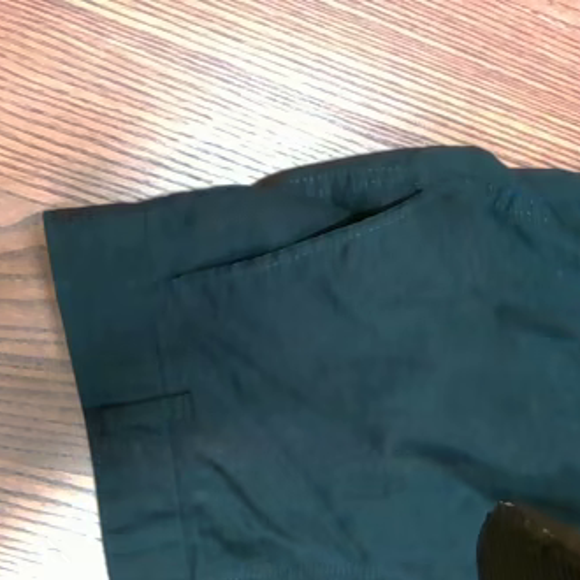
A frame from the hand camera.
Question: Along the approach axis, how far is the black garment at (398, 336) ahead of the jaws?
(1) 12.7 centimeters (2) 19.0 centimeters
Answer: 2

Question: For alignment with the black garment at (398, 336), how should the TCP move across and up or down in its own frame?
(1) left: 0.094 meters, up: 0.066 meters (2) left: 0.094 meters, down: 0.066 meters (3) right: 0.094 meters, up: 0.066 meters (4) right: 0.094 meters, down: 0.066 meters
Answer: 4

